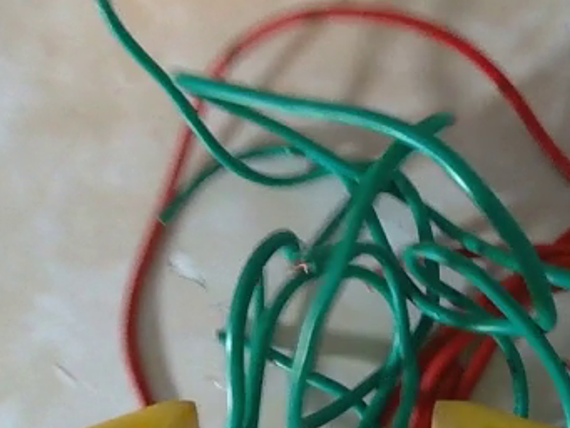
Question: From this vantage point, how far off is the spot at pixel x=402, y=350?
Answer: Roughly 0.137 m.

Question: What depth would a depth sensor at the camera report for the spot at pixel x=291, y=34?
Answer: Roughly 0.161 m from the viewpoint.

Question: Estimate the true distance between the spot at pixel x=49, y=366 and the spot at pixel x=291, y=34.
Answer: Around 0.106 m, point to point.

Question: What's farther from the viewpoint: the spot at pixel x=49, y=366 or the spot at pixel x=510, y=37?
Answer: The spot at pixel x=49, y=366 is further.

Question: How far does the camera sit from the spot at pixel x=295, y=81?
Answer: Its depth is about 0.160 m.

